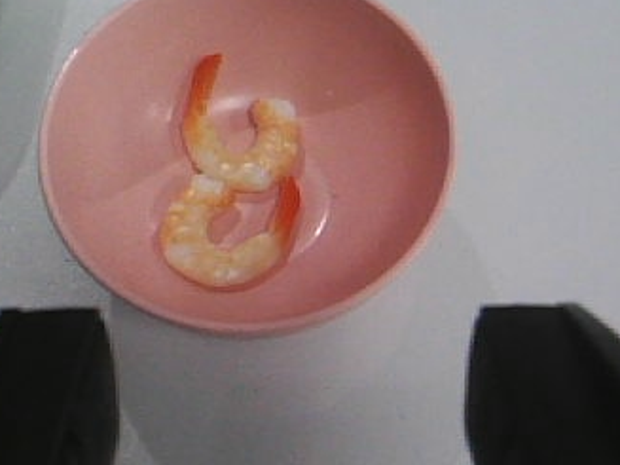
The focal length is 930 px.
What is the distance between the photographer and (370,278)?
29.6 centimetres

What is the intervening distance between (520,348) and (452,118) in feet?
0.673

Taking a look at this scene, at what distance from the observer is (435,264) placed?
351mm

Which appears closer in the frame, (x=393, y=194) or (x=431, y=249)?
(x=393, y=194)

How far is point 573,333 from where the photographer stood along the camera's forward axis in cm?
10.8

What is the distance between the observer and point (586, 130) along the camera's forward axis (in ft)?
1.225

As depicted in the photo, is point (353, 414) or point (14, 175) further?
point (14, 175)

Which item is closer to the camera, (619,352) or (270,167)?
(619,352)

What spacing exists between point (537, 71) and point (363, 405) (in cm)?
15.5

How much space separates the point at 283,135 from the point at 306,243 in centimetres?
4.3

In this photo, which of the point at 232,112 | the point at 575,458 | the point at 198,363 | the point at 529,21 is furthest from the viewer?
the point at 529,21

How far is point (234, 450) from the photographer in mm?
323

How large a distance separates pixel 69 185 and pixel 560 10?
0.222 metres

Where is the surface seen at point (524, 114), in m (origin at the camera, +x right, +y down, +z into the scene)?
(0.086, -0.047, 0.376)

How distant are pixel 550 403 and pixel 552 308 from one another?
15 mm

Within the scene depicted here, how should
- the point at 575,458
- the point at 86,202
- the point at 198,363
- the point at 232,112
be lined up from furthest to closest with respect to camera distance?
1. the point at 232,112
2. the point at 198,363
3. the point at 86,202
4. the point at 575,458

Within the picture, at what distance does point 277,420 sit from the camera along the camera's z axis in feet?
1.074

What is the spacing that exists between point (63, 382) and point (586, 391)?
5.4 centimetres

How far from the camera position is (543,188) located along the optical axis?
36.3cm

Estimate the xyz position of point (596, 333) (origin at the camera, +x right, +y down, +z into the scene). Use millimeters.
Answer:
(31, 11, 106)

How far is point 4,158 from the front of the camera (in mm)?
363

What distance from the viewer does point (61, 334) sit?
0.348ft

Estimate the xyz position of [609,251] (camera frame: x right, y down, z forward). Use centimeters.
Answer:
(11.0, 0.6, 35.3)
